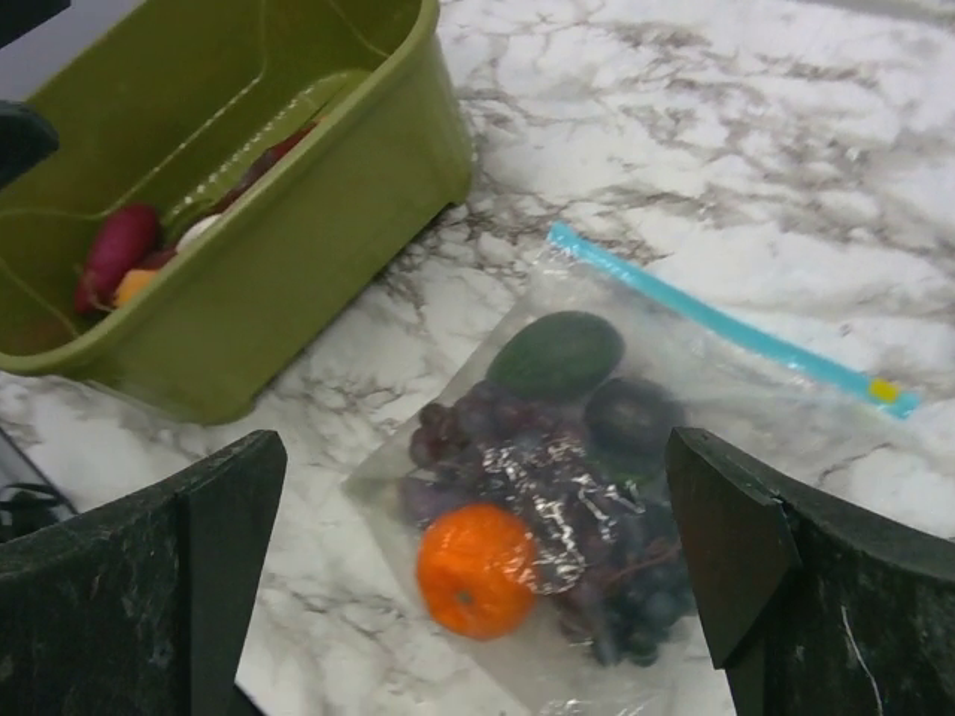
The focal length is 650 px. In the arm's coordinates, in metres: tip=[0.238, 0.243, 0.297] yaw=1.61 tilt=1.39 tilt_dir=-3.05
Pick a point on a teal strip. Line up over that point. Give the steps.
Teal strip: pixel (630, 275)
Going straight down, the gripper lands at: (598, 591)
Offset right in the picture ≈ 0.033 m
Offset up in the picture ≈ 0.237 m
Picture right, in the arm's axes = (cos(yaw), sin(yaw)) = (cos(1.61), sin(1.61)) = (-0.039, 0.999)
Picture up, in the arm's axes = (-sin(yaw), cos(yaw)) = (-0.999, -0.039)
Move = offset right · picture right + offset up · picture up = 0.033 · (-0.039, 0.999) + 0.237 · (-0.999, -0.039) = (-0.238, 0.024) m
Target = tip + move = (0.238, 0.243) + (-0.238, 0.024) = (0.000, 0.267) m
Distance to move = √((-0.238)² + 0.024²) = 0.239 m
Lined up before the move (within 0.02 m)? 0.239 ≥ 0.02, so no
